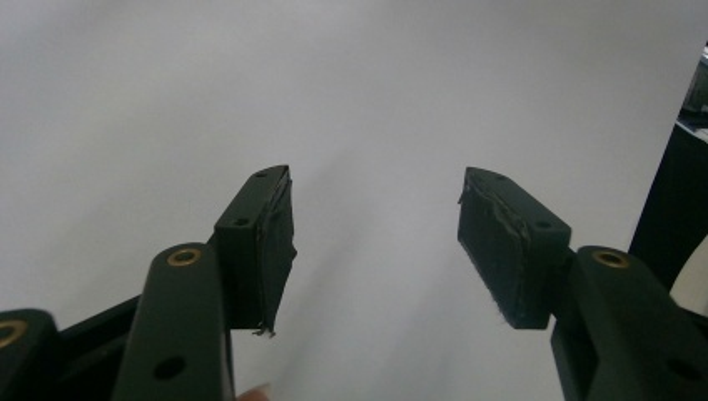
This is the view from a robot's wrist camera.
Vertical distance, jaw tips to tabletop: 2.7 inches
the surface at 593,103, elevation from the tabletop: 0.0 inches
